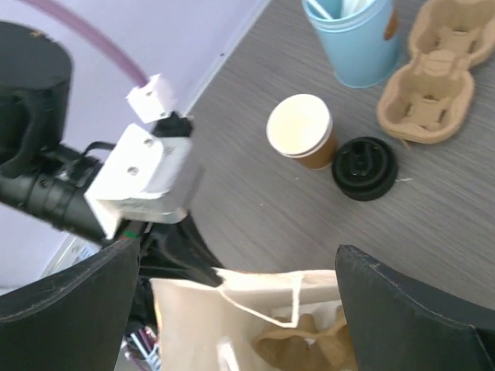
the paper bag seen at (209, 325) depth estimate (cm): 35.5
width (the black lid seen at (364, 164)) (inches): 3.4
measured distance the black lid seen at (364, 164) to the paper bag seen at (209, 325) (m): 0.307
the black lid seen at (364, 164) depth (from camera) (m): 0.501
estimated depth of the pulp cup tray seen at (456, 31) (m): 0.507
